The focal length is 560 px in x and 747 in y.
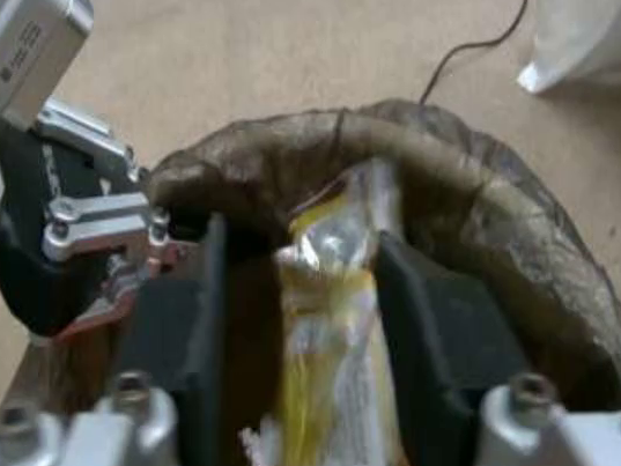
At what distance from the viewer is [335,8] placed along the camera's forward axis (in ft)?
3.996

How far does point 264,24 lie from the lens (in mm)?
1218

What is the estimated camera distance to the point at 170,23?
127.4cm

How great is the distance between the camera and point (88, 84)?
1.148 meters

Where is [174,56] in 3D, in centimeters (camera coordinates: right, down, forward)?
(-28.9, -27.8, 117.9)

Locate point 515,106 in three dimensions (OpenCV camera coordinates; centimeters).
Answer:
(32.2, -14.8, 92.8)

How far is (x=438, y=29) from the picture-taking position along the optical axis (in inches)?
43.72

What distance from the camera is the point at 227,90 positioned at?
3.538 ft

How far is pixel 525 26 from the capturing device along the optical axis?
1062 mm

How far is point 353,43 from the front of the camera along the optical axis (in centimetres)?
112.5

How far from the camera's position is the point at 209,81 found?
3.635 ft
